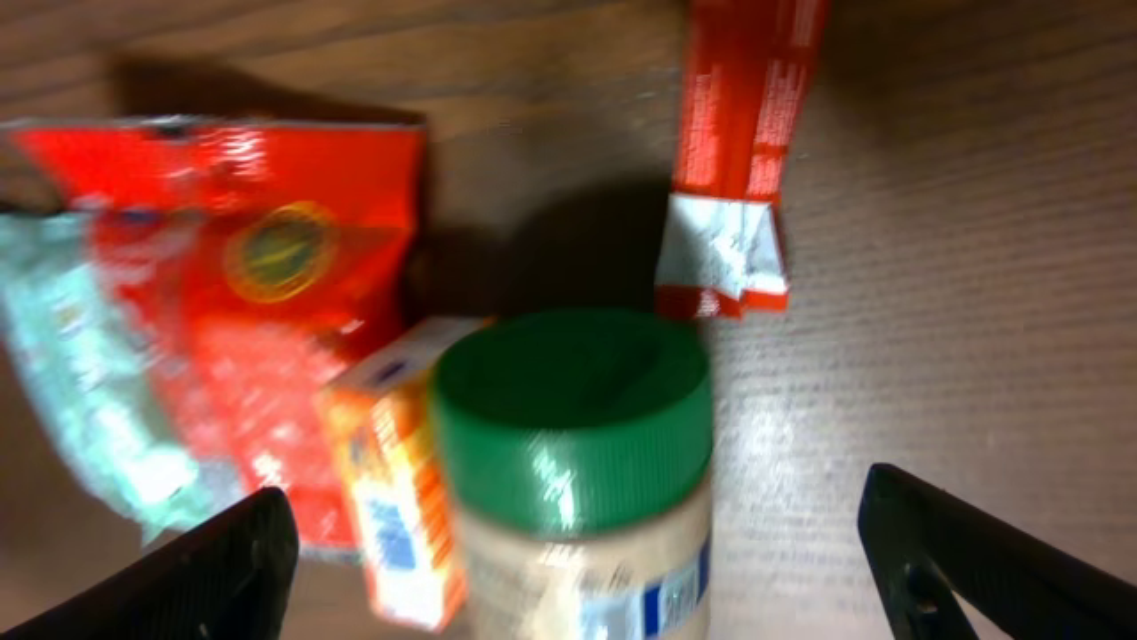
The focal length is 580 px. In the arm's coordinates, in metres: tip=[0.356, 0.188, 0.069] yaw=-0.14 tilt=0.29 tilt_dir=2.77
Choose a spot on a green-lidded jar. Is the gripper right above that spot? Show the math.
Green-lidded jar: pixel (574, 408)
Where the gripper would land: (586, 470)
Gap right in the picture: about -0.005 m
Gap up in the picture: about 0.008 m
Picture right, in the arm's axes = (cos(yaw), sin(yaw)) = (cos(-0.14), sin(-0.14)) = (0.990, -0.140)
Picture up, in the arm's axes = (-sin(yaw), cos(yaw)) = (0.140, 0.990)
Move = gap right * picture right + gap up * picture up = -0.005 * (0.990, -0.140) + 0.008 * (0.140, 0.990) = (-0.004, 0.009) m
New position = tip + move = (0.356, 0.188) + (-0.004, 0.009) = (0.352, 0.197) m
Length of the move = sqrt((-0.004)^2 + 0.009^2) = 0.010 m
Lined up (within 0.02 m)? 0.010 < 0.02, so yes
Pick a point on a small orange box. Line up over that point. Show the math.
Small orange box: pixel (373, 400)
Where the gripper would land: (586, 470)
Gap right in the picture: about -0.055 m
Gap up in the picture: about 0.000 m
Picture right, in the arm's axes = (cos(yaw), sin(yaw)) = (cos(-0.14), sin(-0.14)) = (0.990, -0.140)
Picture up, in the arm's axes = (-sin(yaw), cos(yaw)) = (0.140, 0.990)
Move = gap right * picture right + gap up * picture up = -0.055 * (0.990, -0.140) + 0.000 * (0.140, 0.990) = (-0.054, 0.008) m
New position = tip + move = (0.356, 0.188) + (-0.054, 0.008) = (0.302, 0.196) m
Length of the move = sqrt((-0.054)^2 + 0.008^2) = 0.055 m
Lined up before moving (within 0.02 m)? 0.055 >= 0.02, so no
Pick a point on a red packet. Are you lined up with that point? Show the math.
Red packet: pixel (755, 36)
Where the gripper would land: (586, 470)
Gap right in the picture: about 0.022 m
Gap up in the picture: about 0.079 m
Picture right, in the arm's axes = (cos(yaw), sin(yaw)) = (cos(-0.14), sin(-0.14)) = (0.990, -0.140)
Picture up, in the arm's axes = (-sin(yaw), cos(yaw)) = (0.140, 0.990)
Move = gap right * picture right + gap up * picture up = 0.022 * (0.990, -0.140) + 0.079 * (0.140, 0.990) = (0.033, 0.075) m
New position = tip + move = (0.356, 0.188) + (0.033, 0.075) = (0.389, 0.263) m
Length of the move = sqrt(0.033^2 + 0.075^2) = 0.082 m
Lined up (within 0.02 m)? 0.082 >= 0.02, so no
